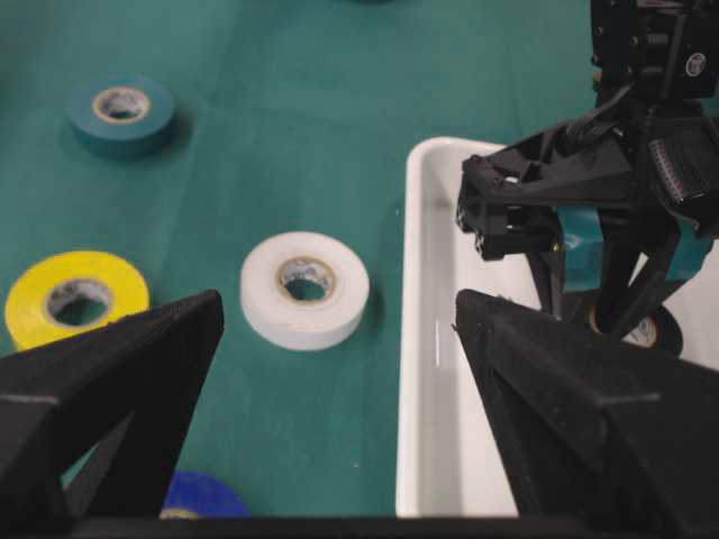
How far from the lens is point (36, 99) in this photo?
520 millimetres

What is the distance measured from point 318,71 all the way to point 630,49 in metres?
0.334

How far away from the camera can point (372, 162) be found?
53.3cm

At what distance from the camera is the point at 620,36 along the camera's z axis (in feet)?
0.993

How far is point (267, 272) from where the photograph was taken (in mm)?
431

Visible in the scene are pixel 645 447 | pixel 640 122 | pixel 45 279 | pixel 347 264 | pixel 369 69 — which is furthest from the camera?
pixel 369 69

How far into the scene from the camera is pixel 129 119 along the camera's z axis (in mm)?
498

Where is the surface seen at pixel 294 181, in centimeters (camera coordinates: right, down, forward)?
(-4.2, -6.8, 50.8)

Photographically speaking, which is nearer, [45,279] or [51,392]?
[51,392]

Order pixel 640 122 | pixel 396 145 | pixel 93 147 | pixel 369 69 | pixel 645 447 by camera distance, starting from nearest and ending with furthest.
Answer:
pixel 645 447 < pixel 640 122 < pixel 93 147 < pixel 396 145 < pixel 369 69

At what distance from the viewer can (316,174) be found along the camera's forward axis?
515 millimetres

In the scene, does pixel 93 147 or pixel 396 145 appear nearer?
pixel 93 147

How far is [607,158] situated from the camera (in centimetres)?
30.2

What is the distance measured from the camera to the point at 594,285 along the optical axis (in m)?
0.319

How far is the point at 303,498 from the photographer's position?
366 millimetres

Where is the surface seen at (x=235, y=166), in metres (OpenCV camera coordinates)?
(-0.084, -0.079, 0.508)

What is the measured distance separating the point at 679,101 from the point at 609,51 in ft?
0.124

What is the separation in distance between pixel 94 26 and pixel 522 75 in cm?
35.9

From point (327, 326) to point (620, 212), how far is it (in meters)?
0.174

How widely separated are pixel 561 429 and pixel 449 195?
1.377 ft

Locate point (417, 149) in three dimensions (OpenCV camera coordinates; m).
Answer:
(0.041, -0.086, 0.484)

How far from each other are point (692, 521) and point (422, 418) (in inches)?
12.19

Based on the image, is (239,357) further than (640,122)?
Yes
